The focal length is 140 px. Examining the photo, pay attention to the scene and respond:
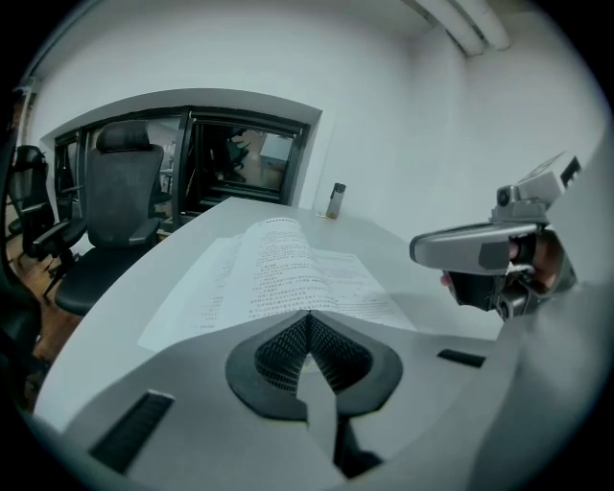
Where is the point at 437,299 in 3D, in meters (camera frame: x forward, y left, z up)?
(0.255, -0.301, -0.133)

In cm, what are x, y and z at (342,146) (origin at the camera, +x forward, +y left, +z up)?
(77.5, -20.9, 58.6)

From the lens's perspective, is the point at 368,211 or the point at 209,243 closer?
the point at 209,243

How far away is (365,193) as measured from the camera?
935mm

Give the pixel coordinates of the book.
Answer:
(279, 272)

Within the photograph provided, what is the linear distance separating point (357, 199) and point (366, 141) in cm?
39.6

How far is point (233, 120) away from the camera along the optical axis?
2.551ft

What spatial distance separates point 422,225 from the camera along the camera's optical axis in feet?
2.219

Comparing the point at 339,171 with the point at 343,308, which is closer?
the point at 343,308

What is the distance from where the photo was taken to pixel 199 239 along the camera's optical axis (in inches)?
10.75

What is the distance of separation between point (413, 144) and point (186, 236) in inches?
48.74

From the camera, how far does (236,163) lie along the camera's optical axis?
1.258 metres

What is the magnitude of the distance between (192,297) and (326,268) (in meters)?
0.229

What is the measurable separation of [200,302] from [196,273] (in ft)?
0.197

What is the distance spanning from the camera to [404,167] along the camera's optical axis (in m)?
0.799

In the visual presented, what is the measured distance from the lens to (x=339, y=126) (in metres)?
0.719

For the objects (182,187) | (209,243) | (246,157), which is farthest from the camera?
(246,157)

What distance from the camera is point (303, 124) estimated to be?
2.878ft
